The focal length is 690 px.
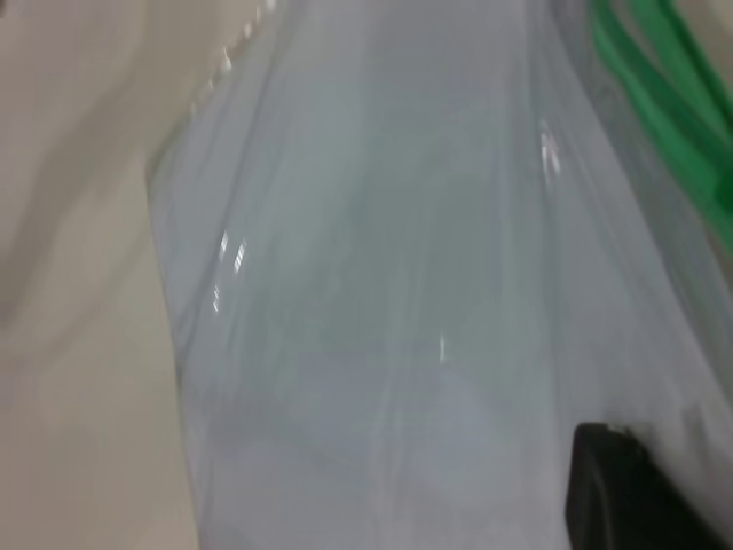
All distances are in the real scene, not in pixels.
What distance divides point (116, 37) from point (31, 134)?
11.7 cm

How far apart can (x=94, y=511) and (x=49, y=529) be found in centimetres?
4.4

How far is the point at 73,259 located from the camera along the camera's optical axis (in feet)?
1.296

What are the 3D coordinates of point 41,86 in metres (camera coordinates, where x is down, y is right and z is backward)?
(-0.137, -0.225, -0.496)

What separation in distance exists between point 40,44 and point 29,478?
32.2 cm

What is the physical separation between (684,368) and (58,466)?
1.012 feet

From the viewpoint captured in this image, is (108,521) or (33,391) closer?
(108,521)

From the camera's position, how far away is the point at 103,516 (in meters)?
0.311

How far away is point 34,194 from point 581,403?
0.407 metres

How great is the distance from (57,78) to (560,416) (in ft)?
1.434

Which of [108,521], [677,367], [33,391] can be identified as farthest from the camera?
[33,391]

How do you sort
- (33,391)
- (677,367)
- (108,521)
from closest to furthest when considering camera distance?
(677,367), (108,521), (33,391)

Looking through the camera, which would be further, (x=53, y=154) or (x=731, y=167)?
(x=53, y=154)

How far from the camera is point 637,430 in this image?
149mm

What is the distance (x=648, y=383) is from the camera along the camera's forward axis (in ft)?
0.491

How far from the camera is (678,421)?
0.472 feet

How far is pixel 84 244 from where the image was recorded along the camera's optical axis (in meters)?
0.391

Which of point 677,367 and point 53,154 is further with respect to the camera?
point 53,154

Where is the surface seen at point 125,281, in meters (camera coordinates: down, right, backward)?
(0.000, -0.117, -0.348)

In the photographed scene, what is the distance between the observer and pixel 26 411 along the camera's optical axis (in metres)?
0.393

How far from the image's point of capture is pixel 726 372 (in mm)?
140

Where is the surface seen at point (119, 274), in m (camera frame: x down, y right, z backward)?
(-0.003, -0.121, -0.353)

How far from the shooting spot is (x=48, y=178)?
0.449 m
